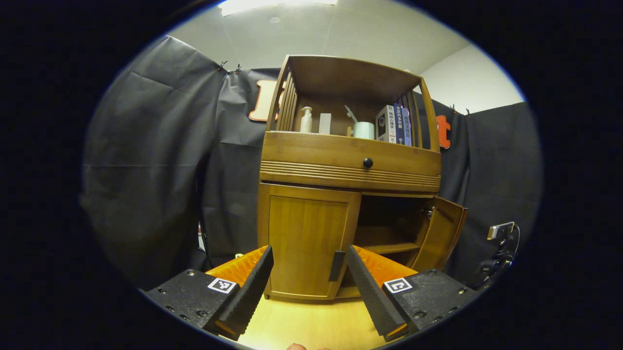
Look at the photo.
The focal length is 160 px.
pixel of the round knob - 368,163
